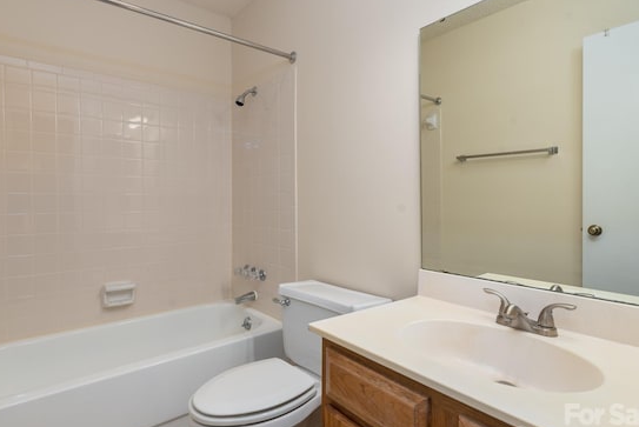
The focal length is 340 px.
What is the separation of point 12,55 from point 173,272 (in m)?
1.50

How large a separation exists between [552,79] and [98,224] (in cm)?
234

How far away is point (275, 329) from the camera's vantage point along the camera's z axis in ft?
6.51

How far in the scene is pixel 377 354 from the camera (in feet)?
2.62

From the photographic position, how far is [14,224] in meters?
1.77

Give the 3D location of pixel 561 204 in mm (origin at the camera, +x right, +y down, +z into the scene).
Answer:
(719, -27, 1023)

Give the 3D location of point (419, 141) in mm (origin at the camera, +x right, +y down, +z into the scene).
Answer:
(392, -281, 1345)

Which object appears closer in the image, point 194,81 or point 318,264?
point 318,264

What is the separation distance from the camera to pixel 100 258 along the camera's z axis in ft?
6.69

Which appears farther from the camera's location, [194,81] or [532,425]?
[194,81]

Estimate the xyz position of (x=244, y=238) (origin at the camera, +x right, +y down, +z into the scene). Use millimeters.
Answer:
(-557, 184, 2449)

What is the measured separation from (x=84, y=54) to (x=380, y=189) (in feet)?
6.34

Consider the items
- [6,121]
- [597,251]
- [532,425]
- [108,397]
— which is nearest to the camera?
[532,425]

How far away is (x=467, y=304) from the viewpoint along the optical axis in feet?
3.85

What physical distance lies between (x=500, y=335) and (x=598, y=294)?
0.28 m

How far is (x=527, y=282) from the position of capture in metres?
1.08

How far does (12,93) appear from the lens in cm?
176

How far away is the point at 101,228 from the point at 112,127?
635 mm

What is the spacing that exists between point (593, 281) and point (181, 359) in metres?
1.69

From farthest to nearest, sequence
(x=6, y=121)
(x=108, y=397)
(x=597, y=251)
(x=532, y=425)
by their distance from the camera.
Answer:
(x=6, y=121) → (x=108, y=397) → (x=597, y=251) → (x=532, y=425)

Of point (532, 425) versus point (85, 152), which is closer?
point (532, 425)

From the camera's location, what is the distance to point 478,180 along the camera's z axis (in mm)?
1225

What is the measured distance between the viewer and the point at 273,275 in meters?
2.16
